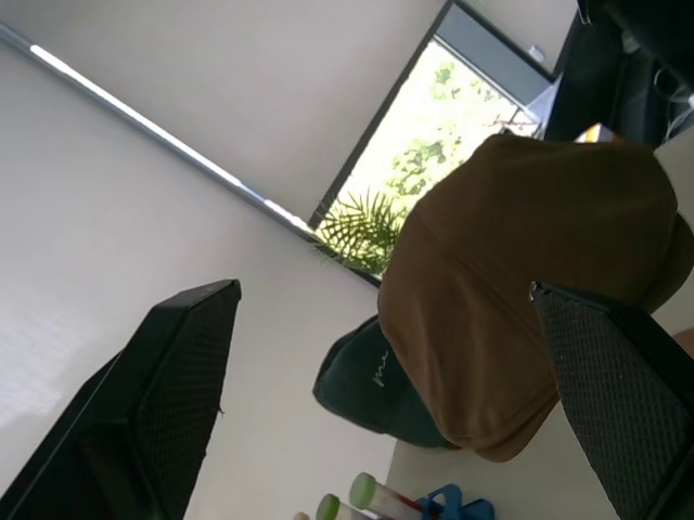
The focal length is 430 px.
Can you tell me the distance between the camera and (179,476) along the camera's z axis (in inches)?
2.79

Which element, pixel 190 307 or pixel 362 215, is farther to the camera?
pixel 362 215

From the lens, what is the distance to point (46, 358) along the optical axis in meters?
0.719

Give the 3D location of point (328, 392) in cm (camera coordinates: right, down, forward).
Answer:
(-2.6, 18.3, 60.5)

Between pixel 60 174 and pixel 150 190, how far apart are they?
163mm

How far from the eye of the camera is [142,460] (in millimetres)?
61

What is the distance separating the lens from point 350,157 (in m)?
1.196

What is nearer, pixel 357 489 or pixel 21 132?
pixel 357 489

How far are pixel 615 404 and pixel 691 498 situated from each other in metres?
0.016

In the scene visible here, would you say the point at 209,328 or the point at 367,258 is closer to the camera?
the point at 209,328

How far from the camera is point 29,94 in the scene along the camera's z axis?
85.2cm

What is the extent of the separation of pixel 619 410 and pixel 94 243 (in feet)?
2.956

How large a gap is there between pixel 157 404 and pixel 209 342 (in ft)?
0.070

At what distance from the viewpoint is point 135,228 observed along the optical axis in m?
0.851

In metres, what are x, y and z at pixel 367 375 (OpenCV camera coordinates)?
(0.029, 0.153, 0.582)

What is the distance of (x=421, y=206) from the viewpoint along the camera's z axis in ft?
0.892

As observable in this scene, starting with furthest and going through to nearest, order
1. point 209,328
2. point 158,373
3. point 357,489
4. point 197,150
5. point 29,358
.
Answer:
point 197,150, point 29,358, point 357,489, point 209,328, point 158,373

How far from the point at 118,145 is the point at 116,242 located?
225 mm

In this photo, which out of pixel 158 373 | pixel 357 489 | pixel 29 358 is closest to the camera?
pixel 158 373

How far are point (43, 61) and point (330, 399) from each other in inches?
36.29

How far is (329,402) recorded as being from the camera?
608mm

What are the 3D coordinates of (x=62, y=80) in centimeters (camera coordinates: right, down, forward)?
(-60.3, -39.1, 89.4)

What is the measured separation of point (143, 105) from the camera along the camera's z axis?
974 mm
